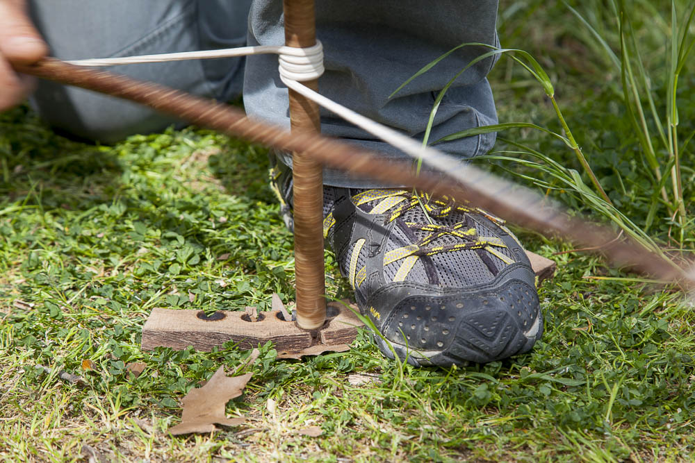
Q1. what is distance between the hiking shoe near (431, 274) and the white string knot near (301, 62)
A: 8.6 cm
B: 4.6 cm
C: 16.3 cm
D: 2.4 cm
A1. C

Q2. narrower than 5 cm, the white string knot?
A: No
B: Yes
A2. B

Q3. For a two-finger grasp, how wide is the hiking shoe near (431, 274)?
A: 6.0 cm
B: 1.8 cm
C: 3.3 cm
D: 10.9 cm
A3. D

